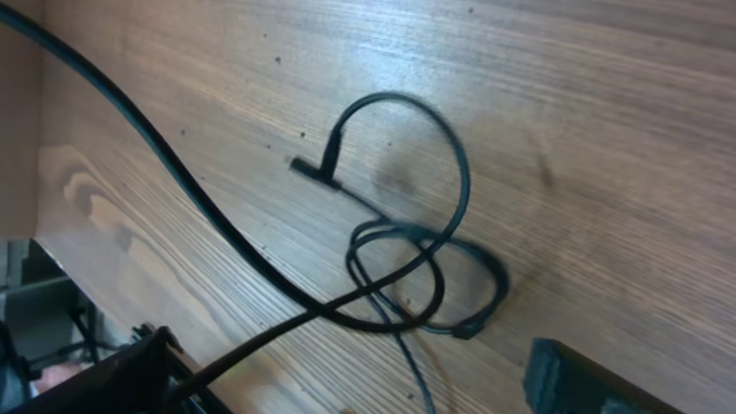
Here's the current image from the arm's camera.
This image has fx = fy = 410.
The knot at [410, 266] is how far from the camera? Round it. Write numbers in words.
Answer:
Thirty-four centimetres
Which is closer: the spot at [373, 20], the spot at [39, 266]?
Answer:
The spot at [373, 20]
Distance of the spot at [39, 266] relative to the knot at [410, 266]? Round it. Write numbers in words.
Answer:
Two hundred fifty-five centimetres
Which of these is closer to the viewer: the spot at [250, 107] or the spot at [582, 350]?
Answer:
The spot at [582, 350]
Now find how far the spot at [582, 350] is from the spot at [373, 20]. Round it. Write numbers in words.
Answer:
Thirty centimetres
How far off is the spot at [474, 127] from whoever took this picture? Round it. Write numbers in words.
Answer:
Thirty centimetres
